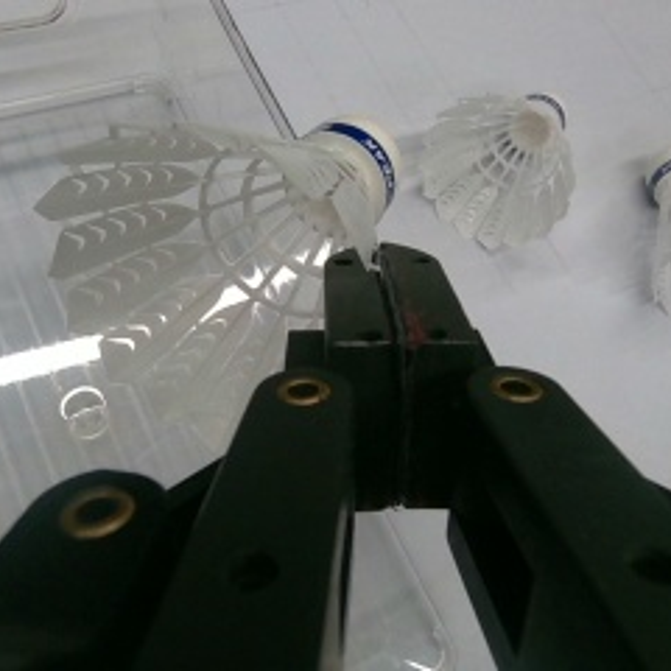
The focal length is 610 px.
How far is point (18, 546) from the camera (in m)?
0.056
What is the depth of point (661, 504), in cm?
6.0
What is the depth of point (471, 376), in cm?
8.3
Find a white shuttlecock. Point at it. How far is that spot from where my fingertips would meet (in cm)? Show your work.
Where the fingertips would meet: at (371, 309), depth ≈ 10.8 cm
White shuttlecock: at (499, 166), depth ≈ 28.2 cm
Ahead = object depth − fingertip depth = 28.2 − 10.8 = 17.4 cm
Right of the fingertips ≈ 6.7 cm
Down from the fingertips ≈ -7.5 cm
Distance = √(ahead² + right² + down²) = √(17.4² + 6.7² + (-7.5)²) = 20.1 cm
